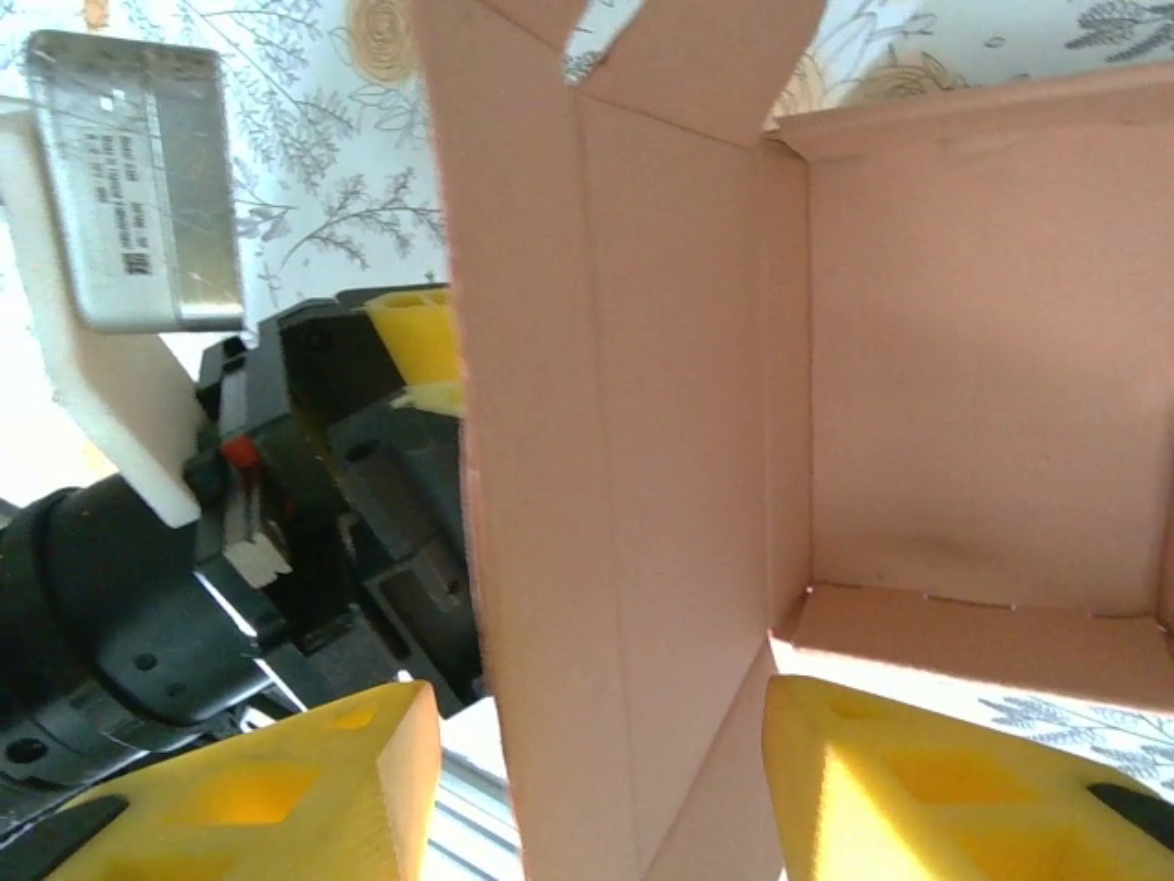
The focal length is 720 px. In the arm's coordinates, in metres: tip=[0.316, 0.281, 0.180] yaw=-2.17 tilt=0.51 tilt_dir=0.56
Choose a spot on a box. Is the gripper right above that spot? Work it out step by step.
Box: pixel (820, 386)
Going straight down, the gripper lands at: (818, 439)
Gap right in the picture ~ -0.001 m
Gap up in the picture ~ 0.016 m
Picture right, in the arm's axes = (cos(yaw), sin(yaw)) = (cos(-2.17), sin(-2.17)) = (-0.564, -0.826)
Picture up, in the arm's axes = (-sin(yaw), cos(yaw)) = (0.826, -0.564)
Move = gap right * picture right + gap up * picture up = -0.001 * (-0.564, -0.826) + 0.016 * (0.826, -0.564) = (0.014, -0.008) m
Target = tip + move = (0.316, 0.281) + (0.014, -0.008) = (0.330, 0.273) m
Distance to move = sqrt(0.014**2 + (-0.008)**2) = 0.016 m
Lined up (within 0.02 m)? 0.016 < 0.02, so yes
